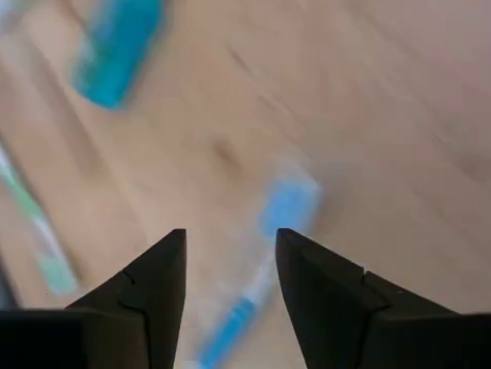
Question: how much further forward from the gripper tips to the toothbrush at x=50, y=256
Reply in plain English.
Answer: Ignoring sideways offset, the toothbrush at x=50, y=256 is ahead of the fingertips along the gripper's pointing direction by 138 mm.

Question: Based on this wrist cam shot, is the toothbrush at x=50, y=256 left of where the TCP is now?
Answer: yes

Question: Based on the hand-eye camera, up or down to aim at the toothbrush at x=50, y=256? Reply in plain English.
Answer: Going by the hand-eye camera, the hand must shift toward the toothbrush at x=50, y=256 down.

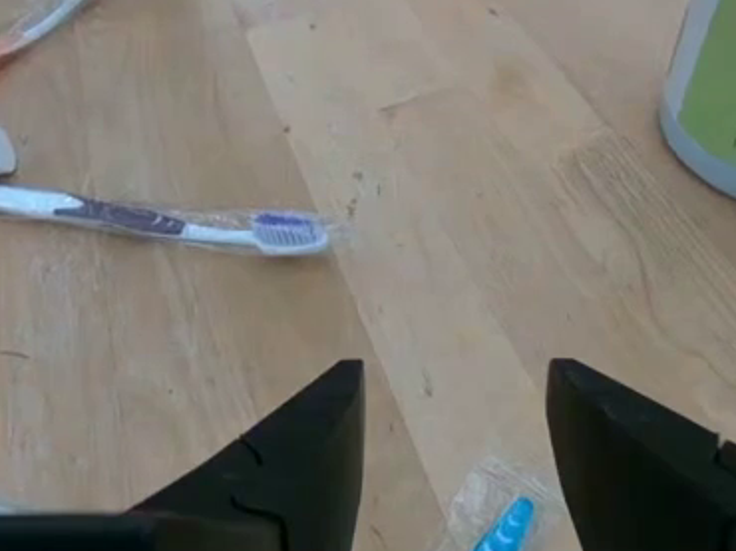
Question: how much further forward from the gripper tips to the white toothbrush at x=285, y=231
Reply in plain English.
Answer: Ignoring sideways offset, the white toothbrush at x=285, y=231 is ahead of the fingertips along the gripper's pointing direction by 148 mm.

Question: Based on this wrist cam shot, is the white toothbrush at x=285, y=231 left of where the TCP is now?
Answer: yes

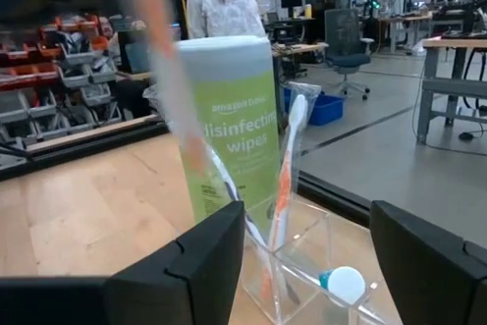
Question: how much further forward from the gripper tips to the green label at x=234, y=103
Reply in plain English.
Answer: Ignoring sideways offset, the green label at x=234, y=103 is ahead of the fingertips along the gripper's pointing direction by 185 mm.

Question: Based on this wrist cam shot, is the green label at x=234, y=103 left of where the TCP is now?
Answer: yes

